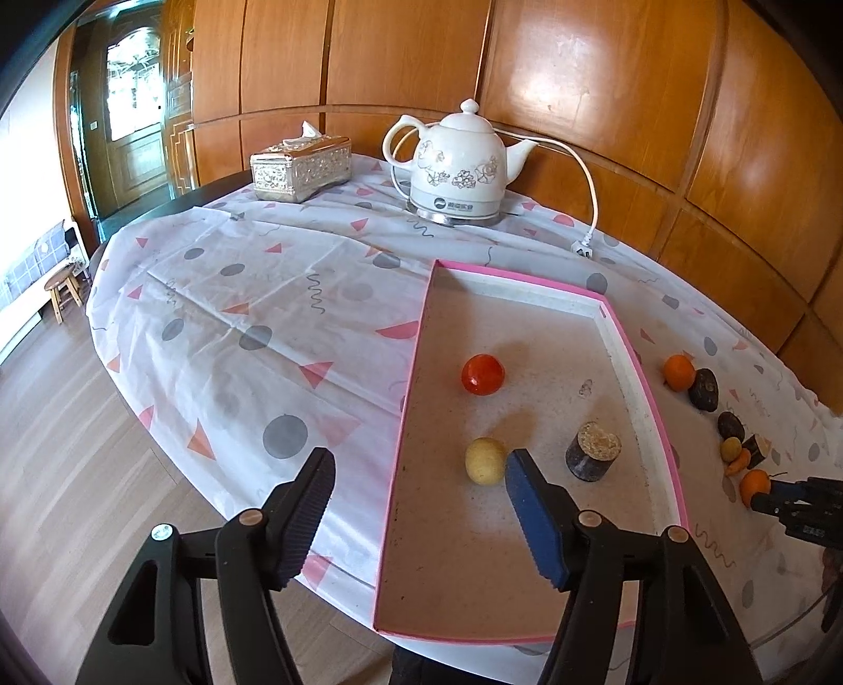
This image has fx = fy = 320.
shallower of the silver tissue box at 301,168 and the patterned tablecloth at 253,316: patterned tablecloth
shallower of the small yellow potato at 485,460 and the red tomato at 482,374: small yellow potato
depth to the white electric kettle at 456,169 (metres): 0.39
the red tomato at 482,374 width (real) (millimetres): 30
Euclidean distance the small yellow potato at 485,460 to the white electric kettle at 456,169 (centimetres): 39
